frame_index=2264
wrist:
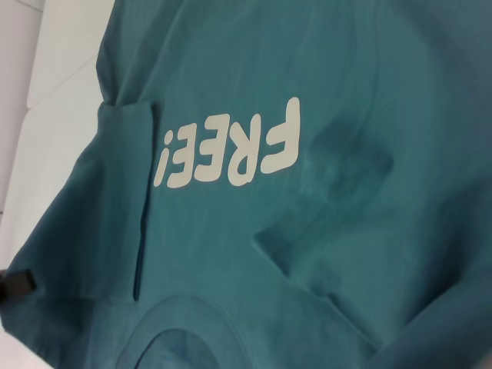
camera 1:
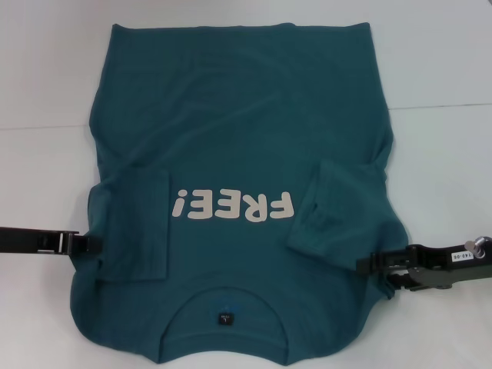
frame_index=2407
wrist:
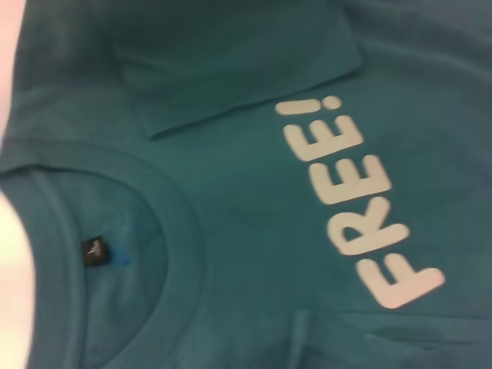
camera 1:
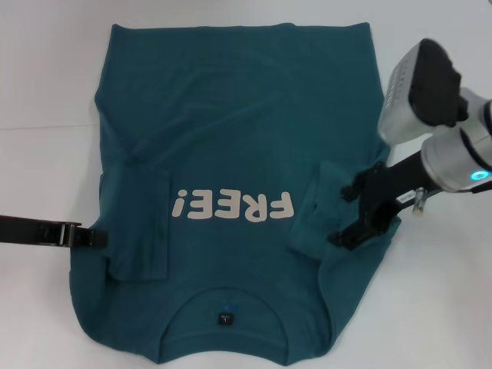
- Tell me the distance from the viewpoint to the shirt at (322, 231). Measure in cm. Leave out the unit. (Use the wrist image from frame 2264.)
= 24.5
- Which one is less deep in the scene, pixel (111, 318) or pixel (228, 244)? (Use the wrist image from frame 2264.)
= pixel (228, 244)
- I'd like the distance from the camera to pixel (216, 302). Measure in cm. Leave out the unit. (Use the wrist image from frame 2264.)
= 31.0
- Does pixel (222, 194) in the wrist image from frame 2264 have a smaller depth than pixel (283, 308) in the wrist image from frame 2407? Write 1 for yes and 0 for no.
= 0
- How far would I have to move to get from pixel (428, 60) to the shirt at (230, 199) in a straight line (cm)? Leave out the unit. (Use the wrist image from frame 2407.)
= 22.1
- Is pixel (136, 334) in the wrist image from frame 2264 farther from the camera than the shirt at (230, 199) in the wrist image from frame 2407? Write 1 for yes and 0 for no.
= 1
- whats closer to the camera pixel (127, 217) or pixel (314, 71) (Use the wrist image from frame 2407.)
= pixel (127, 217)
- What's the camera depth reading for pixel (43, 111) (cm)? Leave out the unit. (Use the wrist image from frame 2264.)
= 75.2
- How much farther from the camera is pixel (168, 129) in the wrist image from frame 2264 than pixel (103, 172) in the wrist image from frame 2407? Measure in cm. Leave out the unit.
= 9.0
